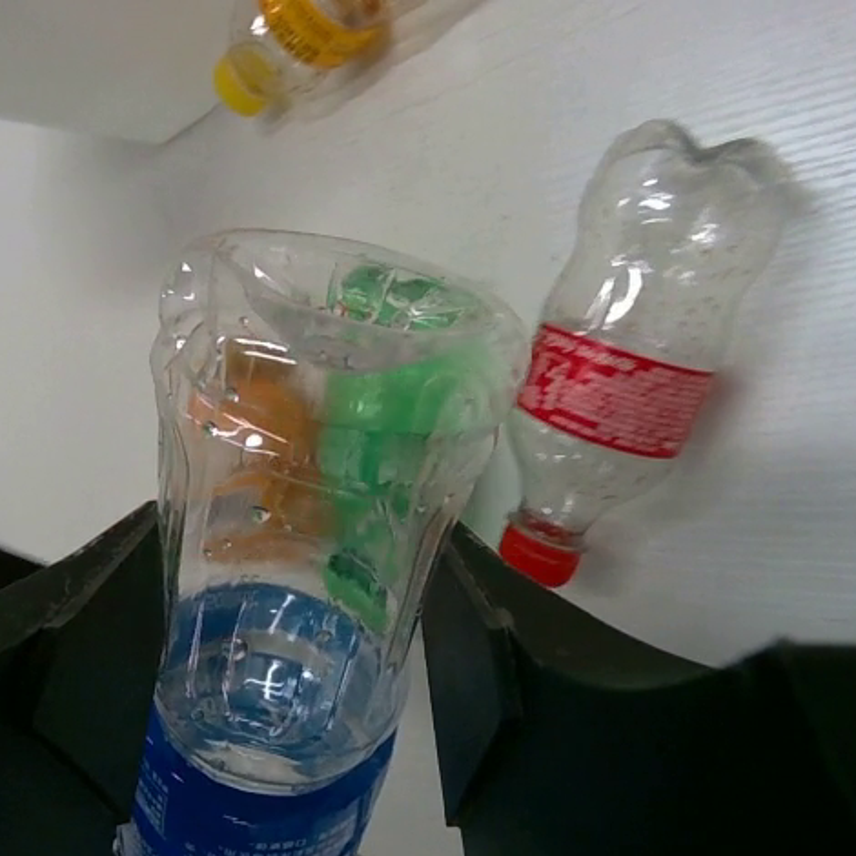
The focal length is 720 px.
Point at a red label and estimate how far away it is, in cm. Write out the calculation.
Position in the image: (625, 401)
Opposite edges: (529, 372), (693, 420)
Apparent size = sqrt((693 - 529)^2 + (420 - 372)^2) = 171 px
Real size: about 5.5 cm
Depth = focal length * real size / apparent size = 720 * 5.5 / 171 = 23.2 cm
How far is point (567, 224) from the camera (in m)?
0.290
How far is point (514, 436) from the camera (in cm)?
25.5
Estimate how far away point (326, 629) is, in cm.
14.5
